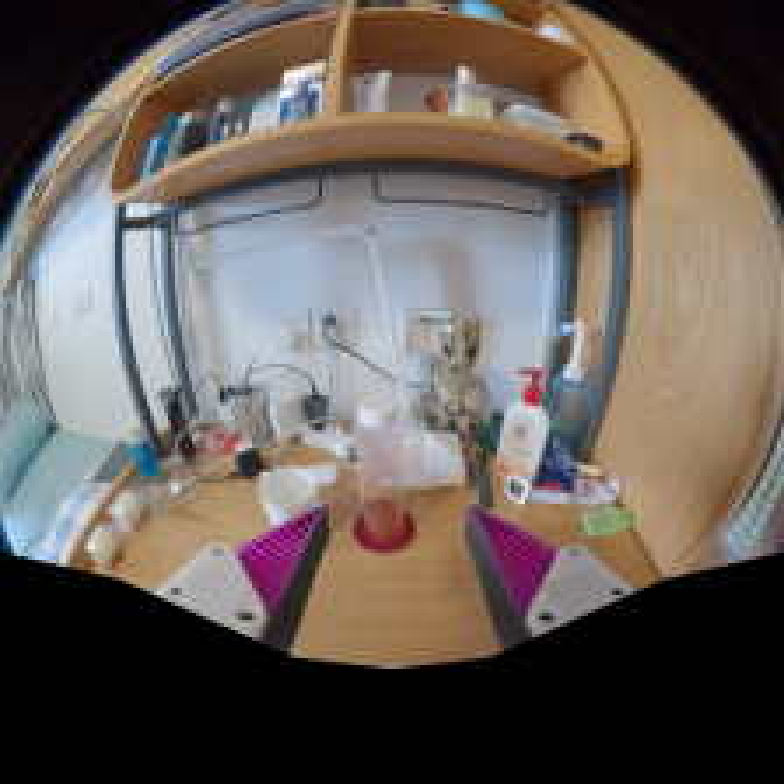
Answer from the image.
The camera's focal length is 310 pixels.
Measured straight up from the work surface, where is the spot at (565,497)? approx. 2.2 cm
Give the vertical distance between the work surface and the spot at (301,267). approx. 32.2 cm
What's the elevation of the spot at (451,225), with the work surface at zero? approx. 39.9 cm
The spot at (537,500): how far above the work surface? approx. 0.0 cm
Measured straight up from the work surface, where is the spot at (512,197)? approx. 47.2 cm
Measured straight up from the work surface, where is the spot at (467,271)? approx. 30.9 cm
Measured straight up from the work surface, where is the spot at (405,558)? approx. 0.0 cm
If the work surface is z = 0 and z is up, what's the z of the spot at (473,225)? approx. 40.2 cm
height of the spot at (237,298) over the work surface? approx. 27.5 cm
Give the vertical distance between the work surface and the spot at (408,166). approx. 48.1 cm
